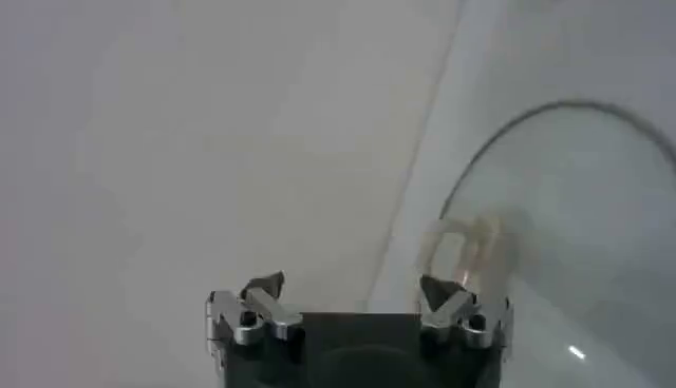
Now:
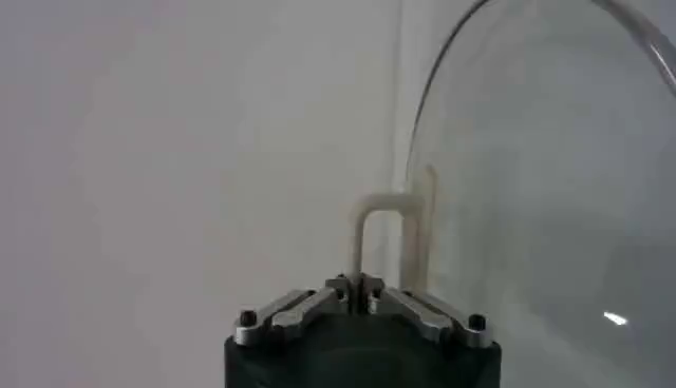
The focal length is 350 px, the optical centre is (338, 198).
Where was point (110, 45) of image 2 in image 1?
out of view
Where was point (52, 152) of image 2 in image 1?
[76, 78]
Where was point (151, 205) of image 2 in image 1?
[164, 152]
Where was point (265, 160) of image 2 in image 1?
[284, 135]
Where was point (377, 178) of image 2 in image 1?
[383, 176]
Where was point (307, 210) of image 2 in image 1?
[312, 190]
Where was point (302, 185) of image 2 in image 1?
[313, 166]
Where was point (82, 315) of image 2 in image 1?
[71, 242]
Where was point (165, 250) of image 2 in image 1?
[167, 198]
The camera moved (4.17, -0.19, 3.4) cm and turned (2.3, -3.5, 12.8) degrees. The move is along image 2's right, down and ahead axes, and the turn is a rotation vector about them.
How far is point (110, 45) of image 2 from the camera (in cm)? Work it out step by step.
In image 1: out of view, so can't triangulate
Depth by eye ≈ 50.9 cm
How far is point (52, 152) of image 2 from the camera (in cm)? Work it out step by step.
In image 1: (76, 78)
Lens distortion: small
Corrected for the turn = (76, 78) rotated by (-2.3, 3.5, -12.8) degrees = (93, 153)
Parallax in x = 93 - 52 = 41 px
Pixels from centre = 93 - 338 = -245 px
Depth = (focal length · move right - pixels from centre · move ahead) / parallax = (350 · 4.17 - (-245) · 3.4) / 41 = (1459.5 - (-833)) / 41 = 2292.5 / 41 = 55.9 cm
